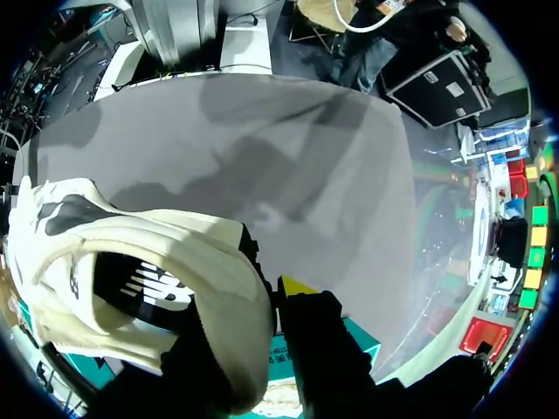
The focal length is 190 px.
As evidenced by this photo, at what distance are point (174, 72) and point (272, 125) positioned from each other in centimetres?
60.1

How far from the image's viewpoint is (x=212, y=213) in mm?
336

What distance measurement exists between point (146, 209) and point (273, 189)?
0.262 meters

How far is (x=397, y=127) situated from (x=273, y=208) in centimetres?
48.5

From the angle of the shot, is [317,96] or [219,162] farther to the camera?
[317,96]

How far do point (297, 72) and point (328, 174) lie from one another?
53.47 inches

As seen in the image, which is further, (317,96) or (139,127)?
(317,96)

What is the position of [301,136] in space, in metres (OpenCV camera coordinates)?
(0.062, -0.157, 0.377)

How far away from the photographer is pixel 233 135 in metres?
0.346

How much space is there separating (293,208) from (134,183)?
33.4cm

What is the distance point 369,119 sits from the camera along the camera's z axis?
423mm

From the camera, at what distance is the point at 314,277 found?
0.378 meters

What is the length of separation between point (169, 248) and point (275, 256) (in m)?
0.309

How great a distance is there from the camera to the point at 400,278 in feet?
1.466

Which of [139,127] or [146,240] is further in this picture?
[139,127]

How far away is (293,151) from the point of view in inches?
14.65

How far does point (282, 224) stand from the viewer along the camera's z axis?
1.195ft

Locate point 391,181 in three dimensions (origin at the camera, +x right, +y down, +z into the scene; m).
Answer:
(0.331, -0.078, 0.436)

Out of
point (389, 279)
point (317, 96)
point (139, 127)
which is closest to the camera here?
point (139, 127)

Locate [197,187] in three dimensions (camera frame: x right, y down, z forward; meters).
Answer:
(-0.143, -0.041, 0.330)

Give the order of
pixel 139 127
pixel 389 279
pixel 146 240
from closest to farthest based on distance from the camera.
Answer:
pixel 146 240, pixel 139 127, pixel 389 279

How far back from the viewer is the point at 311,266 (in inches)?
14.82

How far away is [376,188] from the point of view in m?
0.420
